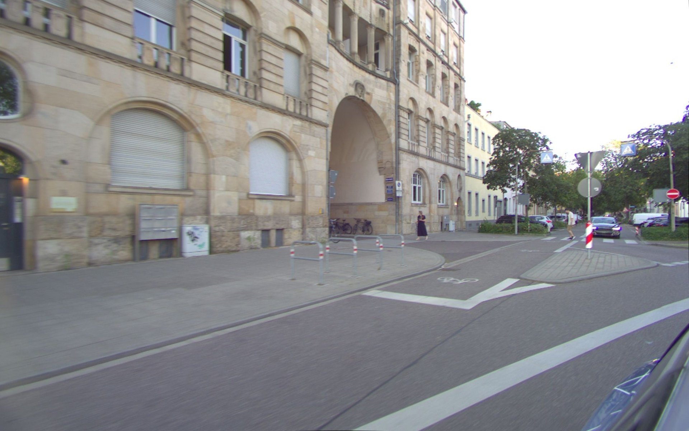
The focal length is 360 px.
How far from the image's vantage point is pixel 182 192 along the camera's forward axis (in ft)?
37.4

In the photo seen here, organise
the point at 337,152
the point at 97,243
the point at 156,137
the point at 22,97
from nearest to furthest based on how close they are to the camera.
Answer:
1. the point at 22,97
2. the point at 97,243
3. the point at 156,137
4. the point at 337,152

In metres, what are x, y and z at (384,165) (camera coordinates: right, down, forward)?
(2.93, -2.89, 23.17)

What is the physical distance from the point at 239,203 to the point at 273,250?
6.99 feet

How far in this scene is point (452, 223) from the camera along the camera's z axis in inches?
1184

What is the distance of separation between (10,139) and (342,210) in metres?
19.2

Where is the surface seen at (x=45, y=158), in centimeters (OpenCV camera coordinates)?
(-706, -121, 853)

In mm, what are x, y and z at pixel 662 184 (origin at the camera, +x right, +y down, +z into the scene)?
(23383, -1845, 25843)

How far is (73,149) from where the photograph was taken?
8.98m

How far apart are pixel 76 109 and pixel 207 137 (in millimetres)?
3688

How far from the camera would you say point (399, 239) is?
1989cm

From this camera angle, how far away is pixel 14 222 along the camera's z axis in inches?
335

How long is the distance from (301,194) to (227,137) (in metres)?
4.42

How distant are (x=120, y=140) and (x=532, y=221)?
29609mm

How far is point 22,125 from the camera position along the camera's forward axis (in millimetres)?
8213

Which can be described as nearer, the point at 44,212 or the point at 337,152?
the point at 44,212

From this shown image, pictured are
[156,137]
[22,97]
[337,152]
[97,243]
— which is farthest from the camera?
[337,152]

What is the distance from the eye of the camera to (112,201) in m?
9.88

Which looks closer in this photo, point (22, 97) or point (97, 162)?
point (22, 97)

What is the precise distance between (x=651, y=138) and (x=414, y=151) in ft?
54.2

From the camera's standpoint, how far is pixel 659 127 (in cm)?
2355

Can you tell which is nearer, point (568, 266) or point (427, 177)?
point (568, 266)

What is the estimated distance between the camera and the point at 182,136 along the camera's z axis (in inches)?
463
